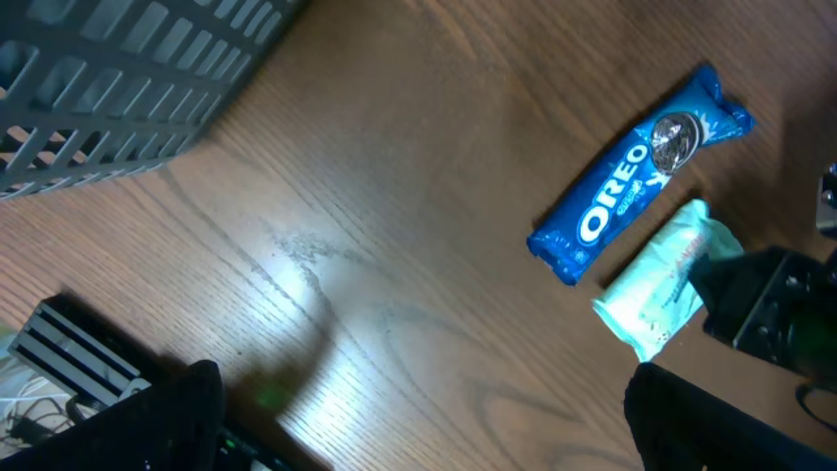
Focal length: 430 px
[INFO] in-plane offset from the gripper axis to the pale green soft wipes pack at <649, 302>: Right 7.4 inches, down 5.1 inches
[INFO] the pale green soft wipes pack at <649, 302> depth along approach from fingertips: 8.6 inches
